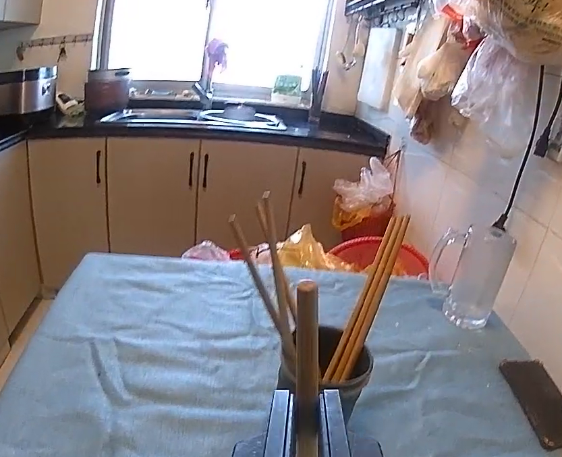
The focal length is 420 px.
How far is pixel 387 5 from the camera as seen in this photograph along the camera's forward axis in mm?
1459

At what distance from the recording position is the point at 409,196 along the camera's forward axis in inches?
52.63

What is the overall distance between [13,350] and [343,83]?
1873mm

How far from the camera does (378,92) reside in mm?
1628

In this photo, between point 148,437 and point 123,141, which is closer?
point 148,437

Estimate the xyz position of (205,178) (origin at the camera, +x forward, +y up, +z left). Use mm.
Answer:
(1557, 193, 286)

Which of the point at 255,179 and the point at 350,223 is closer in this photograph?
the point at 350,223

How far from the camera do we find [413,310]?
0.621 meters

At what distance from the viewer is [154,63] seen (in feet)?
6.442

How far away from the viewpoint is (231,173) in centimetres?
155.7

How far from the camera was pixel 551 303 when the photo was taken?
2.073ft

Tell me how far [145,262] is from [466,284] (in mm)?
508

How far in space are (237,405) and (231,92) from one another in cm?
186.1

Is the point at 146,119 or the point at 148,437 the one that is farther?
the point at 146,119

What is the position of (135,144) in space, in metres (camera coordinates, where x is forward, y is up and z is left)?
(1.478, 0.326, 0.545)

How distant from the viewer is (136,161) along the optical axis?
1.504 m

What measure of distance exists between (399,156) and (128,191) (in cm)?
102.1
